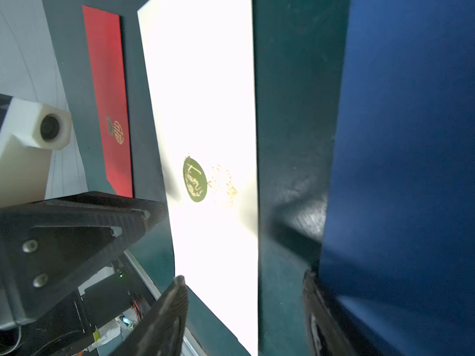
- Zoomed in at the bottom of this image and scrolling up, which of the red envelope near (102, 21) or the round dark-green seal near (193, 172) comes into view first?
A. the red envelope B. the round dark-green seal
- B. the round dark-green seal
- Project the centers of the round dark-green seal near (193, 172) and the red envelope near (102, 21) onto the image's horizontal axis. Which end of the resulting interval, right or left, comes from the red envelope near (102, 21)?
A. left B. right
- A. left
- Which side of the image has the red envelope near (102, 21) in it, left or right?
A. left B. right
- A. left
